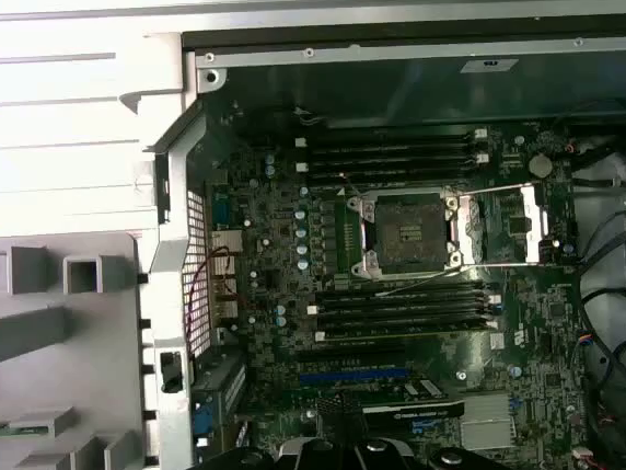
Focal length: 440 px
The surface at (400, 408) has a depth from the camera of 0.288 m.
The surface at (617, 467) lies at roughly 0.346 m from the camera.
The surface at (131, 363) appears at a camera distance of 0.372 m.
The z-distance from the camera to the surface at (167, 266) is 0.213 m.
